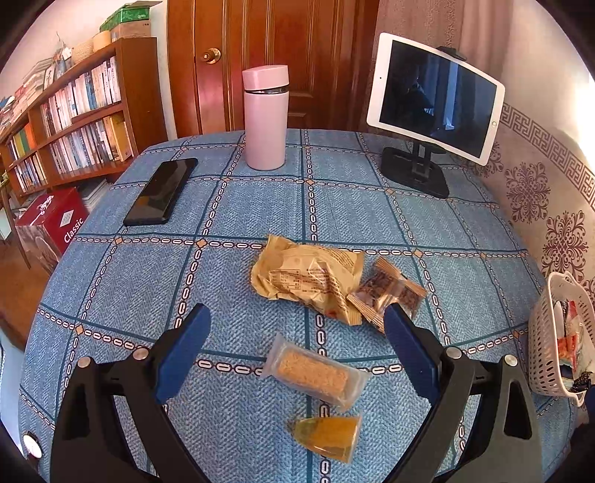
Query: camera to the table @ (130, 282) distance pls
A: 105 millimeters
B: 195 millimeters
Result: B
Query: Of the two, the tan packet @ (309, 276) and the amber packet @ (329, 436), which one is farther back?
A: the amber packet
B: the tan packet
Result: B
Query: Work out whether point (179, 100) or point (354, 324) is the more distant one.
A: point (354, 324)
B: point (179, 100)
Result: B
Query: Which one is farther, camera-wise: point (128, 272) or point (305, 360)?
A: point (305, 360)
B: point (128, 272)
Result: B
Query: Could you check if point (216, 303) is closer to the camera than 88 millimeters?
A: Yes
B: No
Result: B
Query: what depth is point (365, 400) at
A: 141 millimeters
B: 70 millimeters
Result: A
